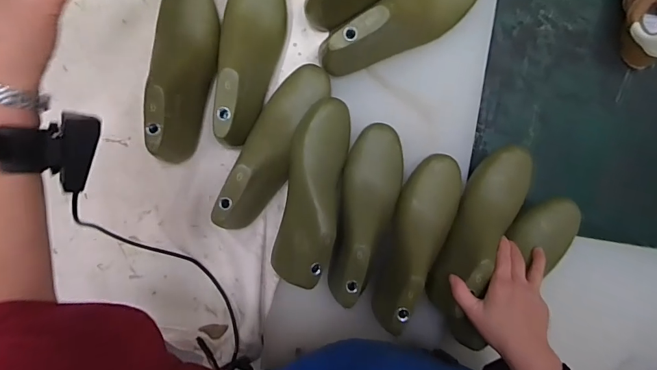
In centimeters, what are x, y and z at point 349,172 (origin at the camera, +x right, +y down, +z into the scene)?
(2.7, -1.5, 51.9)

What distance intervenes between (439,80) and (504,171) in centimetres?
14.5

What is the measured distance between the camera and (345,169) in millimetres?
521

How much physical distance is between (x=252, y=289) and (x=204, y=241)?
0.304 feet

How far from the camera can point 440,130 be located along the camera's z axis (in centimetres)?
54.5

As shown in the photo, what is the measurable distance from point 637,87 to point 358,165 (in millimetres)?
454

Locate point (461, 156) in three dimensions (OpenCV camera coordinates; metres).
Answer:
(0.179, -0.038, 0.546)

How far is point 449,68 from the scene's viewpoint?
0.538 m

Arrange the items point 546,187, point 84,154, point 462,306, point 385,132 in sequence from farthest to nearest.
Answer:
point 546,187
point 385,132
point 462,306
point 84,154

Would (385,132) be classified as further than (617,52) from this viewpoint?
No

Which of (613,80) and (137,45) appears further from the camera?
(613,80)

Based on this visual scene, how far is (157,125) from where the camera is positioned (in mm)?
469

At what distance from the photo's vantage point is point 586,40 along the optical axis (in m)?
0.605

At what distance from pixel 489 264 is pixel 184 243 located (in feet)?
1.277

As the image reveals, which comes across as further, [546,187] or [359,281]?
[546,187]

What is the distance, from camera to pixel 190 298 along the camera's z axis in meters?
0.548

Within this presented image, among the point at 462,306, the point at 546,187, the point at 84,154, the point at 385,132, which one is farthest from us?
the point at 546,187

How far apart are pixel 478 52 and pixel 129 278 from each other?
56.3 centimetres

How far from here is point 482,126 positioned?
60.8 cm

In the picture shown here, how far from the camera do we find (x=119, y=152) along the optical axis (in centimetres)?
54.2

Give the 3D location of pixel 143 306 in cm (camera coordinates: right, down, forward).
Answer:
(-25.3, 16.5, 55.2)

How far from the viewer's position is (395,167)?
52.7 centimetres

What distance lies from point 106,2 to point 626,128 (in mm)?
762
